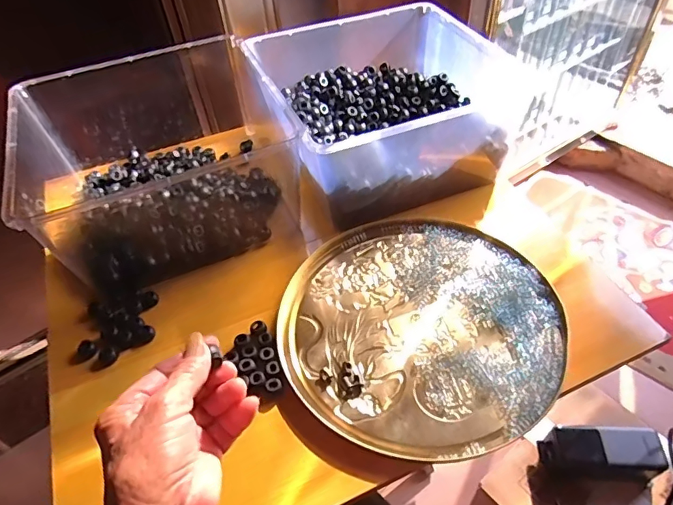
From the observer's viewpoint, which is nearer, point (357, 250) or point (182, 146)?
point (357, 250)

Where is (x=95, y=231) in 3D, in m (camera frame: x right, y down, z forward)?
(-0.284, -0.024, 0.593)

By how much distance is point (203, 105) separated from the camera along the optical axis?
104.1cm

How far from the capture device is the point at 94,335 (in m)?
0.532

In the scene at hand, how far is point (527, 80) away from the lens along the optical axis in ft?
3.663

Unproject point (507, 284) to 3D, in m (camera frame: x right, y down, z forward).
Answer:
(0.189, 0.036, 0.529)

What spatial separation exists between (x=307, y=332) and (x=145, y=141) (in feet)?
1.491

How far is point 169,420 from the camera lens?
0.279 metres

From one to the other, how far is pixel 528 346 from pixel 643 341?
0.153 meters

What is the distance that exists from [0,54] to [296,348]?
1594 mm

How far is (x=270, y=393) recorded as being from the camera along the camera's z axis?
0.467m

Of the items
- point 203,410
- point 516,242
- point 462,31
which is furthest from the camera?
point 516,242

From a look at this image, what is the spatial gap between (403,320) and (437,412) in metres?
0.106

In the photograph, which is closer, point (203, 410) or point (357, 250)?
point (203, 410)

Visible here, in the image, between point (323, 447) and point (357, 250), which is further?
point (357, 250)

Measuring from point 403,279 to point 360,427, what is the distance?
18.1 centimetres

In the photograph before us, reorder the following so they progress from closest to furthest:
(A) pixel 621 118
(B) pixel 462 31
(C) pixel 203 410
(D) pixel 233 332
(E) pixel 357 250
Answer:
(C) pixel 203 410 < (D) pixel 233 332 < (E) pixel 357 250 < (B) pixel 462 31 < (A) pixel 621 118

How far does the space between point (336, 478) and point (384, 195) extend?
1.100 ft

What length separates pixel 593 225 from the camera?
4.293 ft

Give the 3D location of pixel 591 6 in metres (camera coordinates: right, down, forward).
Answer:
(0.562, -0.543, 1.065)

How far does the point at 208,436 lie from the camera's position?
1.085 ft

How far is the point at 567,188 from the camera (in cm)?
140.8

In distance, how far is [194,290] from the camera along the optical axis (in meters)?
0.572
